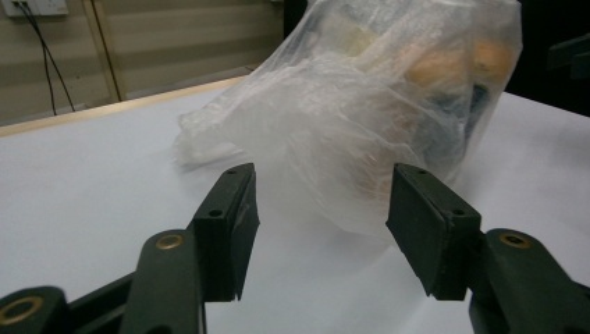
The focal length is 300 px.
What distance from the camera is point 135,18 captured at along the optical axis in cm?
135.5

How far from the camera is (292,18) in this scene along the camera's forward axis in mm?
1425

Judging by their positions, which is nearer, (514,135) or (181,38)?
(514,135)

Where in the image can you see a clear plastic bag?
(369, 117)

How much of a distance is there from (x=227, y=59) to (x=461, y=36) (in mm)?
1792

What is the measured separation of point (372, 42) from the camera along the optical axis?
21.7 cm

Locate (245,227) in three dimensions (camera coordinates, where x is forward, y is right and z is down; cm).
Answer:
(8.5, -1.4, 1.7)

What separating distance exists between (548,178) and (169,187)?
1.321 ft

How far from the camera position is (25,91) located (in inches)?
46.70

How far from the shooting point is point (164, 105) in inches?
16.17

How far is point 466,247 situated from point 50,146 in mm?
393

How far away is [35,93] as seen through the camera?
3.979 ft

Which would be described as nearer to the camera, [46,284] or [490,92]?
[46,284]

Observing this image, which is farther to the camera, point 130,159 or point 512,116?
point 512,116

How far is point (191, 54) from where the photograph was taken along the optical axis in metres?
1.640

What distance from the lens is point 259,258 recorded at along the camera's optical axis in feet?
0.743

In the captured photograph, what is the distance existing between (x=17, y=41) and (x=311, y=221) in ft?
4.662

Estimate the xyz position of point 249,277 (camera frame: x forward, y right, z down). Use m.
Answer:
(0.213, -0.032, 0.078)
